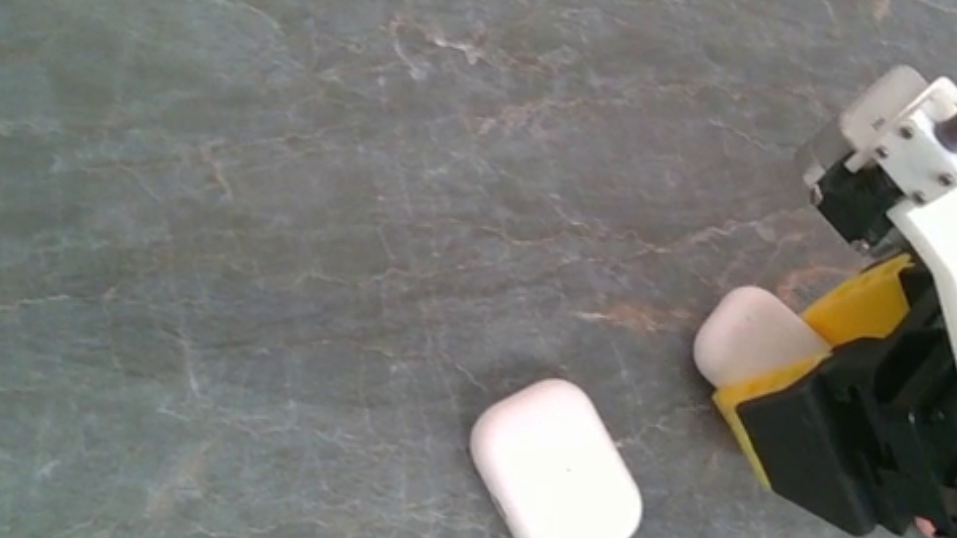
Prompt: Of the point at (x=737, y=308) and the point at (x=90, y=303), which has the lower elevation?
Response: the point at (x=90, y=303)

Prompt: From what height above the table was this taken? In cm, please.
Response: 25.7 cm

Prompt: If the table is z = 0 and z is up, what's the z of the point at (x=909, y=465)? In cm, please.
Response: 9.5 cm

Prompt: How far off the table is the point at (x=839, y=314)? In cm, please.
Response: 4.0 cm

